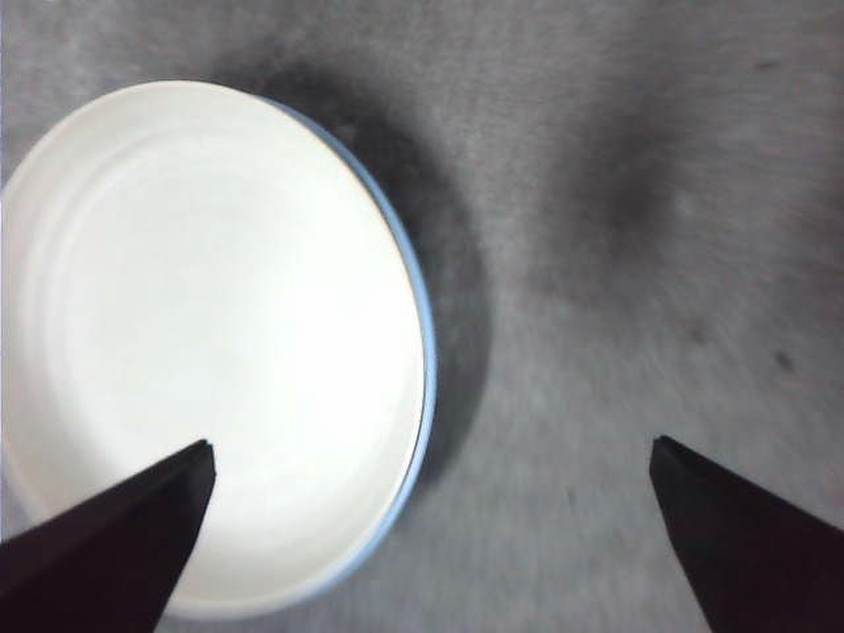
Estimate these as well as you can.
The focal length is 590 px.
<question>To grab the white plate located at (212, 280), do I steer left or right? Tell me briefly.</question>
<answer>Should be left.</answer>
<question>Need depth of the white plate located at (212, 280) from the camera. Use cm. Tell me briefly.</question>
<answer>24.8 centimetres from the camera.</answer>
